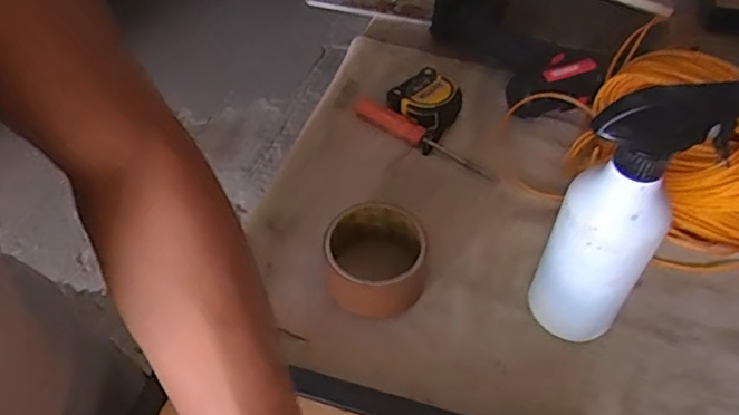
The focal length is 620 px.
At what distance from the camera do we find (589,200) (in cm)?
40.5

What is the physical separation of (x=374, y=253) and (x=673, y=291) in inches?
10.35

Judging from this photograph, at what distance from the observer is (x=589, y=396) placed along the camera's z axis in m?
0.479

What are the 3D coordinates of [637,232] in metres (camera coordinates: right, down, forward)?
(0.170, 0.016, 0.396)

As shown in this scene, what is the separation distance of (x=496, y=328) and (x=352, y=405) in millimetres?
137

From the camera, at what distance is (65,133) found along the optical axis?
25.9 cm

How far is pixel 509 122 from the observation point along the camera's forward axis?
2.279 feet

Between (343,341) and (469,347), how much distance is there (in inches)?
4.06

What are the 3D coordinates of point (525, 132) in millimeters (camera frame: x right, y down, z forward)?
(171, -83, 684)

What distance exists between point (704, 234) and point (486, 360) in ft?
0.764

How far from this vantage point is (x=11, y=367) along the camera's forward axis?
0.859 feet

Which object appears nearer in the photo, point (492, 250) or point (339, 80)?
point (492, 250)

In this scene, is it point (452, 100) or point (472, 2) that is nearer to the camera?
point (452, 100)

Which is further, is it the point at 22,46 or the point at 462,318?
the point at 462,318

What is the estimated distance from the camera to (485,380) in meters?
0.491

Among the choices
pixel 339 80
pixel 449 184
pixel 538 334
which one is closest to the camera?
pixel 538 334

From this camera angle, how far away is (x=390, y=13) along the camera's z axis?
0.828 m

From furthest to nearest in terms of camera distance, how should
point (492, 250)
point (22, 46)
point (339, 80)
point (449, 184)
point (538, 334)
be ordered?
1. point (339, 80)
2. point (449, 184)
3. point (492, 250)
4. point (538, 334)
5. point (22, 46)

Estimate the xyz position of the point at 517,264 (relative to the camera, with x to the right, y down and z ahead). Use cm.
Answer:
(13.1, 5.1, 55.6)

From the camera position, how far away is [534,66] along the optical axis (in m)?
0.708

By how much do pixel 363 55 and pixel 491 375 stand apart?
1.466 ft

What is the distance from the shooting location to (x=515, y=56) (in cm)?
73.7

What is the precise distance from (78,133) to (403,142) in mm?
442
